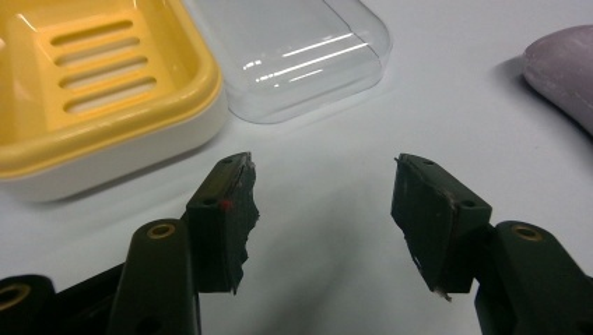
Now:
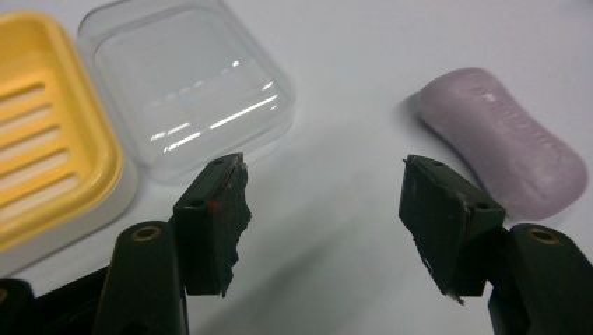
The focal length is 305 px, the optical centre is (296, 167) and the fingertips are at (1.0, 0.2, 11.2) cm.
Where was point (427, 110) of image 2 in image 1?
[538, 65]
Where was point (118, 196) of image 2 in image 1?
[206, 121]
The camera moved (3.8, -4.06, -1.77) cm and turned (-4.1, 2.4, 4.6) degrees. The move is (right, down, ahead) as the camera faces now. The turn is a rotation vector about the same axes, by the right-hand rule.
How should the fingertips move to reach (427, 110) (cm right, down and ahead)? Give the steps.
Same point in image 1: (538, 65)
Lens distortion: small
Corrected for the turn = (538, 65) rotated by (4.1, -2.4, -4.6) degrees = (515, 25)
Parallax in x = 515 - 427 = 88 px
Pixels from centre = 515 - 296 = 219 px
Depth = (focal length · move right - pixels from centre · move ahead) / parallax = (305 · 3.8 - 219 · (-1.77)) / 88 = (1159 - (-387.63)) / 88 = 1546.63 / 88 = 17.6 cm
Right of the camera = (x - centre x) · depth / focal length = (427 - 296) · 17.6 / 305 = 7.6 cm
Down from the camera = (y - centre y) · depth / focal length = (110 - 167) · 17.6 / 305 = -3.3 cm
From the fingertips = (right, down, depth) - fingertips = (7.6, -3.3, 17.6) - (1.0, 0.2, 11.2) = (6.6, -3.5, 6.4) cm
Is that point where the fingertips would close? no
